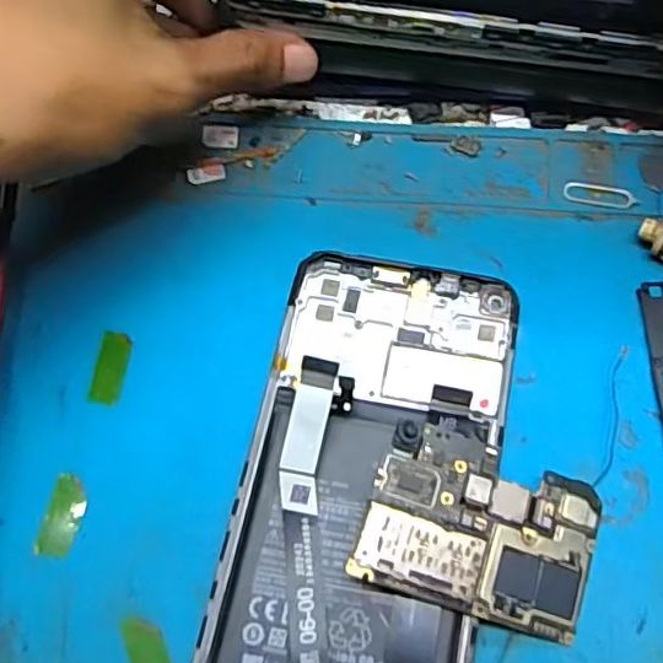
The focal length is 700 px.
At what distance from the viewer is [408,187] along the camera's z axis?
0.808 ft

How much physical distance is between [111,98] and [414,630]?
15.7 cm

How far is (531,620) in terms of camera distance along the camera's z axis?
0.180m

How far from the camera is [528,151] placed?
0.808ft

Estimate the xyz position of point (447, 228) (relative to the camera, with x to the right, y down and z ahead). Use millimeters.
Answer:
(41, -35, 238)

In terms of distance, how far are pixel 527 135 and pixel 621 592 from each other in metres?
0.160

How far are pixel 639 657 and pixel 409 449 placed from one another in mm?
85

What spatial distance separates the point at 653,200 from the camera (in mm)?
234

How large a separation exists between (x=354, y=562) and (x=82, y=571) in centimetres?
8.1

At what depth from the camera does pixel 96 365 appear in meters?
0.232

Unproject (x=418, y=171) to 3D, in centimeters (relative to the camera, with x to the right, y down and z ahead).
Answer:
(3.2, -5.6, 24.8)

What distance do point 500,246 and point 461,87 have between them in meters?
0.066

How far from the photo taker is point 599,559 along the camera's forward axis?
19.0 cm

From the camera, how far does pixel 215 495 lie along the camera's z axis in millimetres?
205

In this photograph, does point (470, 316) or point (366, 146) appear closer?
point (470, 316)

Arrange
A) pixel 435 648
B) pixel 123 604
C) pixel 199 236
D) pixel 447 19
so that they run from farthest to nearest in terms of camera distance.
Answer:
1. pixel 199 236
2. pixel 447 19
3. pixel 123 604
4. pixel 435 648

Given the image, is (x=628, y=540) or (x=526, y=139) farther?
(x=526, y=139)

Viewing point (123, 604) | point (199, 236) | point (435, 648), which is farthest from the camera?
point (199, 236)

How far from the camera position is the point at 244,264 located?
0.241 m

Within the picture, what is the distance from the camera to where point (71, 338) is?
236mm

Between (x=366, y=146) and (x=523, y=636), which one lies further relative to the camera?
(x=366, y=146)

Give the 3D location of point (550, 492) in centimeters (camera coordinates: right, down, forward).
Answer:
(6.4, 4.7, 19.3)

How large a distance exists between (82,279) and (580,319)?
166 millimetres
